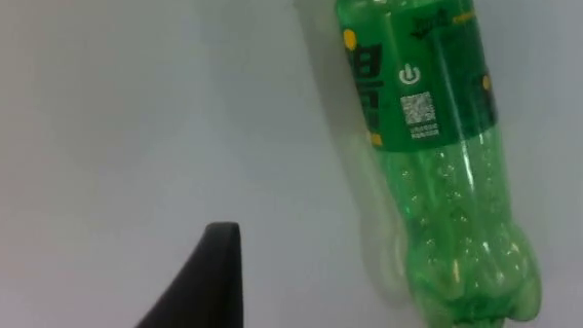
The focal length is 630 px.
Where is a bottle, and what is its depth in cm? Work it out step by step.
Position in the image: (405, 13)
Edge pixels: (358, 94), (484, 64)
Size in the image = sqrt((484 - 358)**2 + (94 - 64)**2) = 130 px
True size ~ 5.6 cm
Depth = focal length * true size / size in the image = 630 * 5.6 / 130 = 27.1 cm
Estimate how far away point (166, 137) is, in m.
0.283
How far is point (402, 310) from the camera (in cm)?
33.2
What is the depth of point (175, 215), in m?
0.285
